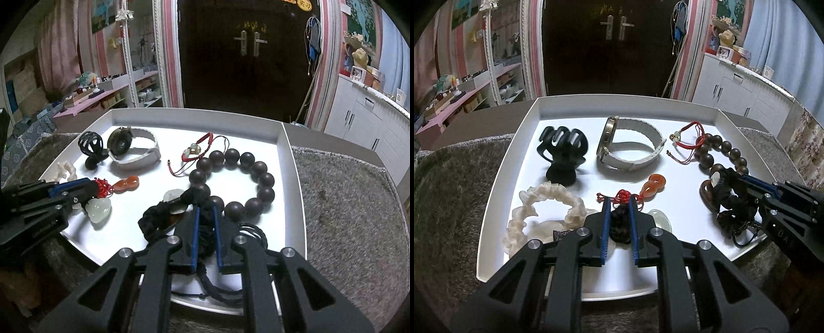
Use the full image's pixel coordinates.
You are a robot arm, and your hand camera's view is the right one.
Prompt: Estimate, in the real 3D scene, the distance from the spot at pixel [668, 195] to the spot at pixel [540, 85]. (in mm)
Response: Estimated: 1671 mm.

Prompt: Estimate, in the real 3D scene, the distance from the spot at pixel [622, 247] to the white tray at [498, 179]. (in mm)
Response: Estimated: 119 mm.

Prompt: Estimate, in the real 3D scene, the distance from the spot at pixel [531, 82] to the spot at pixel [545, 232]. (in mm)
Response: Estimated: 1479 mm.

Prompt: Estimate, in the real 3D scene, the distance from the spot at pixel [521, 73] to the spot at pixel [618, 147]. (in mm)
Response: Estimated: 2204 mm.

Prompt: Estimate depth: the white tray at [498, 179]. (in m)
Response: 0.107 m or so.

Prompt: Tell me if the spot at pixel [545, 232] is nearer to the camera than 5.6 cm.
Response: no

